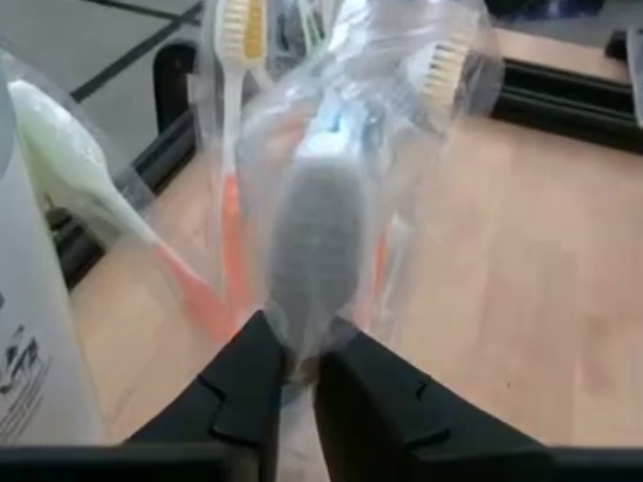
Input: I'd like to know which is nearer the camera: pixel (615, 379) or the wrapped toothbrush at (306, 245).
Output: The wrapped toothbrush at (306, 245).
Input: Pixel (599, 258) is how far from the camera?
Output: 352 mm.
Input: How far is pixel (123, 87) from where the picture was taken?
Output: 2012 mm.
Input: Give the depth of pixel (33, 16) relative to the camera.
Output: 2375 mm.
